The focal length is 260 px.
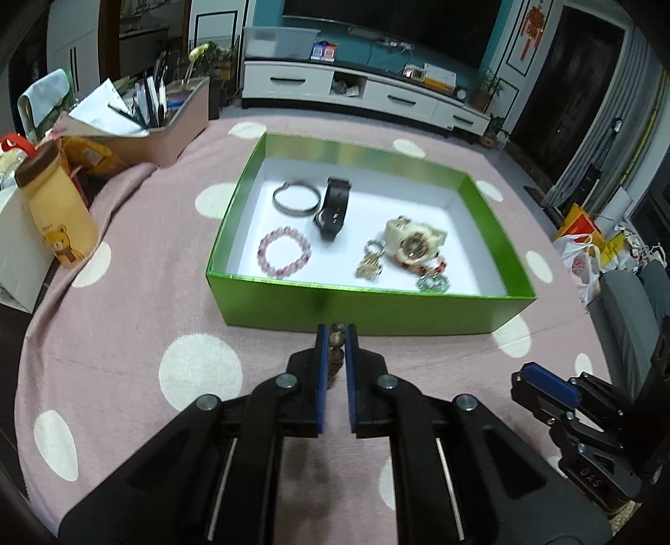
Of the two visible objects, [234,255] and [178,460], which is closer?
[178,460]

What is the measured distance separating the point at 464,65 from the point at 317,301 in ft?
8.284

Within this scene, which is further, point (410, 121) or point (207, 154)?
point (410, 121)

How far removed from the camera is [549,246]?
0.399 m

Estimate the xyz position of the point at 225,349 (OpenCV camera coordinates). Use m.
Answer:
(-0.088, 0.068, 0.186)

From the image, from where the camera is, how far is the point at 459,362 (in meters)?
0.217

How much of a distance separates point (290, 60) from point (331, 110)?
50.0cm

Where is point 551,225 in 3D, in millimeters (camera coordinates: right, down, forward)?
(1676, -312, 1449)

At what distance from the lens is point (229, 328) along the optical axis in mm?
198

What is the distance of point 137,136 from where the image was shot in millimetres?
240

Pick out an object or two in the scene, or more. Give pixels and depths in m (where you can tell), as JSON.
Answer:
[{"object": "pink dotted cloth", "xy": [125, 335], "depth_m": 0.166}, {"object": "green box", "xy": [369, 305], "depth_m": 0.172}, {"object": "metal bangle", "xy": [296, 198]}, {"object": "brown bead bracelet", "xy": [336, 350]}]

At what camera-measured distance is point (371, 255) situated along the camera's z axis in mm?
267

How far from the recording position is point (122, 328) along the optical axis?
168 mm

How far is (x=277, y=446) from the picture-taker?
55mm

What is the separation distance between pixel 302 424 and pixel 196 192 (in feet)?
1.025

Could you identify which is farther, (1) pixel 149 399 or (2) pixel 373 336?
(2) pixel 373 336

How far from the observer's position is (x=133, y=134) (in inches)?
9.19

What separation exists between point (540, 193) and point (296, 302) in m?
2.672
